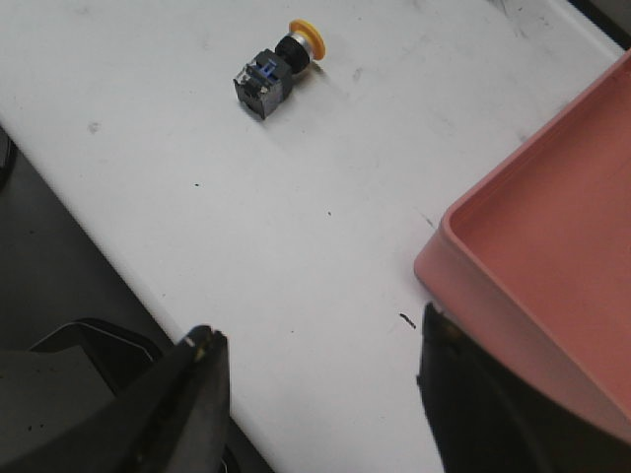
### The pink bin at (525, 263) is on the left or the right of the end effector? Tell me briefly.
Relative to my fingers, the pink bin at (525, 263) is on my right.

### Robot self-check: advance 20 cm in gripper direction; still short of the pink bin at (525, 263)?
Yes.

